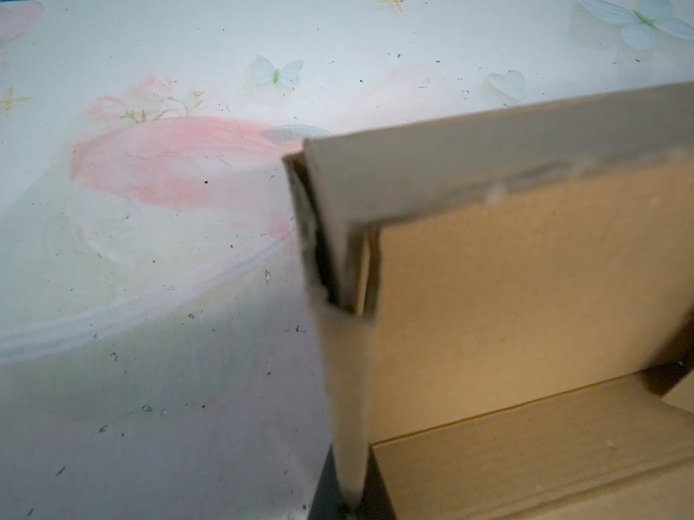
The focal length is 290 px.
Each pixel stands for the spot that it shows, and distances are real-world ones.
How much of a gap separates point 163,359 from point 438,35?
0.331 metres

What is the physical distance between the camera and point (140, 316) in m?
0.167

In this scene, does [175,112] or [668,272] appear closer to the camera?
[668,272]

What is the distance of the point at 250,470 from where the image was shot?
0.138m

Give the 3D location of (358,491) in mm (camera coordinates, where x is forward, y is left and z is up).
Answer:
(67, -3, -53)

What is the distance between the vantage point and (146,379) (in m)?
0.154

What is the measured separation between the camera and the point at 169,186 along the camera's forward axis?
20.4 cm

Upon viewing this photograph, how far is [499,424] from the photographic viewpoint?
137 millimetres

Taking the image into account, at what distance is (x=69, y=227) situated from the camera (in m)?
0.189

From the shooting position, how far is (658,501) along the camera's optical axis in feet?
0.390

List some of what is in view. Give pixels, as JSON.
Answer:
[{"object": "box", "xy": [529, 293]}]

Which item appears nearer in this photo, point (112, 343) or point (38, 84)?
point (112, 343)

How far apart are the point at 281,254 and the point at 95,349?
112mm

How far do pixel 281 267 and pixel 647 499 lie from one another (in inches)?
8.11

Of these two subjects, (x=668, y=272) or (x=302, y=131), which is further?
(x=302, y=131)

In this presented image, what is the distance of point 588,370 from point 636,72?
0.952 ft

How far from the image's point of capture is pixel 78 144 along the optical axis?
0.216m

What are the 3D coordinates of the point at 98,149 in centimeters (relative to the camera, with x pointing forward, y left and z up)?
(21.4, 17.6, 7.2)
